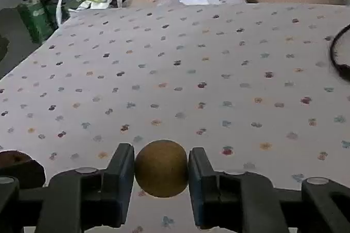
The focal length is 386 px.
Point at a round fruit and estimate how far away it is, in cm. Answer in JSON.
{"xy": [161, 174], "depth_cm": 12.5}
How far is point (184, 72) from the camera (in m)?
0.354
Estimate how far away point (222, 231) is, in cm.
21.0
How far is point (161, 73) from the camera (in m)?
0.361
